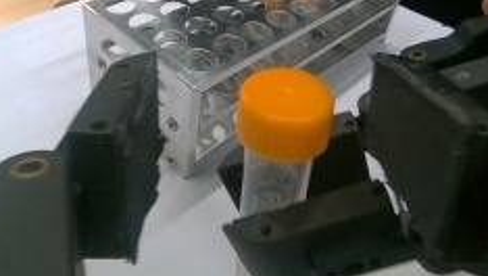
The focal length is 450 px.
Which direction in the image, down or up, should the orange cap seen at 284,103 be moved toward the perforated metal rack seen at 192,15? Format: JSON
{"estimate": "up"}
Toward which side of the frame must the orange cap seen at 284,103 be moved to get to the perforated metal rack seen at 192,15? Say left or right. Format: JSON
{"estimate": "left"}
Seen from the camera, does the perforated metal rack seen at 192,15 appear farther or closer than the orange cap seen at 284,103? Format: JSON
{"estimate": "farther"}
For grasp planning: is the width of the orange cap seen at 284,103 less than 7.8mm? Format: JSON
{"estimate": false}
